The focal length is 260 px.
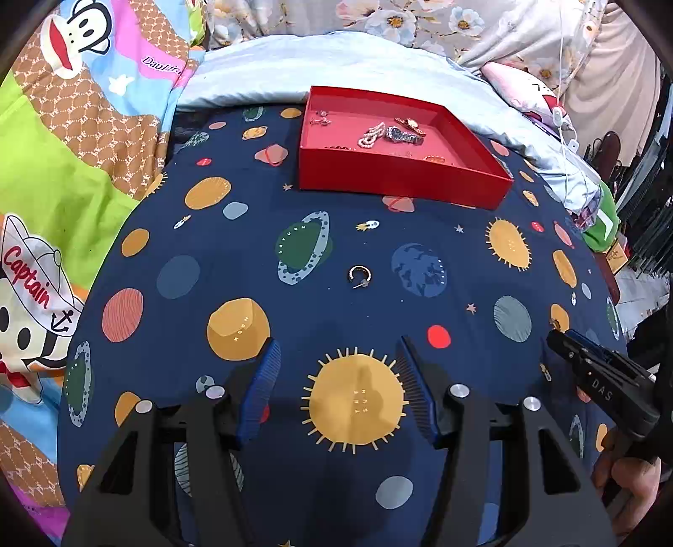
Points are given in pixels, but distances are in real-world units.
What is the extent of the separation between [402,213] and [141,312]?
0.832 feet

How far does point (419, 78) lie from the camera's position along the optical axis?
0.555 meters

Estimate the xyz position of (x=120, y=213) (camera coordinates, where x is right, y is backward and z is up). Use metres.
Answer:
(-0.290, -0.250, 0.081)

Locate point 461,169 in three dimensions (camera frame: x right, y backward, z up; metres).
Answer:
(0.127, -0.226, 0.106)

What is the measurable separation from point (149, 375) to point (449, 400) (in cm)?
18.2

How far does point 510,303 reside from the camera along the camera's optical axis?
8.02 inches

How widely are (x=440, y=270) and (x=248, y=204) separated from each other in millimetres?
189

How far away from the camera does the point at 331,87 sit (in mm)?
345

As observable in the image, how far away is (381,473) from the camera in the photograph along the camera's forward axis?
0.123 meters

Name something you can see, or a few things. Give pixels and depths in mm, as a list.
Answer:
- watch (404, 135): 336 mm
- pale blue sheet (316, 63): 488 mm
- red tray (400, 177): 238 mm

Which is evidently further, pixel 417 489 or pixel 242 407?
pixel 417 489

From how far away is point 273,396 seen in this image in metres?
0.145

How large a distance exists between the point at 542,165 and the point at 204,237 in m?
0.692

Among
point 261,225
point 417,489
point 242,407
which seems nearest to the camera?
point 242,407

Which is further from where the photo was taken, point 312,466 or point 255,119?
point 255,119

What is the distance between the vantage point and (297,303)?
0.184m

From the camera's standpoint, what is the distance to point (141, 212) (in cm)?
21.9

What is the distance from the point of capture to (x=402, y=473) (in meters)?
0.123
